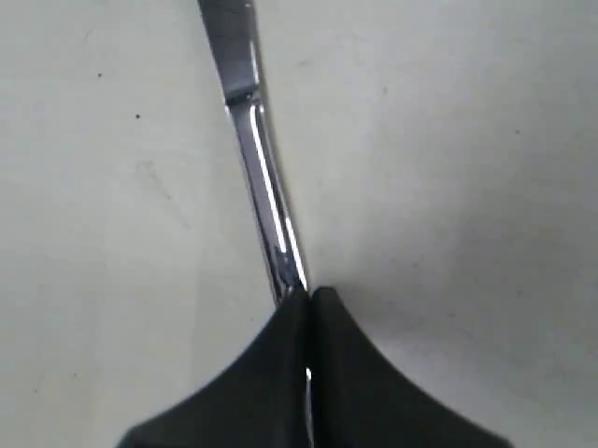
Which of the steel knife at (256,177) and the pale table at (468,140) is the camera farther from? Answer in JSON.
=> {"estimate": "steel knife"}
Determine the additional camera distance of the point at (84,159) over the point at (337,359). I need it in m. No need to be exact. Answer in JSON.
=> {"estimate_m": 0.07}
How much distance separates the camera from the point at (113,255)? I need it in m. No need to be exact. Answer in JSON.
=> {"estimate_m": 0.15}
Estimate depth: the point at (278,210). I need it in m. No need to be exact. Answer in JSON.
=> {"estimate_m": 0.13}
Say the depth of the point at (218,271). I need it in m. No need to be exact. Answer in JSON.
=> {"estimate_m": 0.14}
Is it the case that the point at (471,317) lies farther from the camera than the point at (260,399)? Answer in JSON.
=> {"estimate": true}
